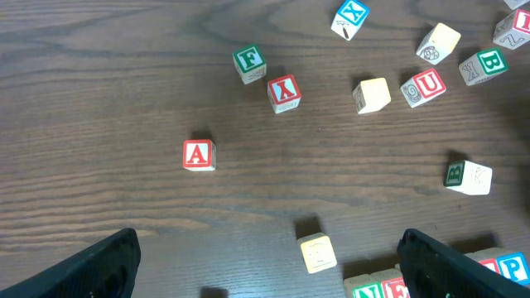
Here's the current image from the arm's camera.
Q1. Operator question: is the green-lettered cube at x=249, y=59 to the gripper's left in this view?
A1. yes

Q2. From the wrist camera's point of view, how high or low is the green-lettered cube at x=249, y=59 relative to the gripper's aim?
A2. The up/down offset of the green-lettered cube at x=249, y=59 from the tool axis, in the gripper frame, is 29 mm up.

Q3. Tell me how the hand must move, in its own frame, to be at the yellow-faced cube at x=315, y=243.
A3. The TCP reaches the yellow-faced cube at x=315, y=243 after a tool-frame translation of 50 mm right, 134 mm down and 132 mm forward.

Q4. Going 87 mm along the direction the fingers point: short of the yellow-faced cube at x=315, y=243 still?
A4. yes

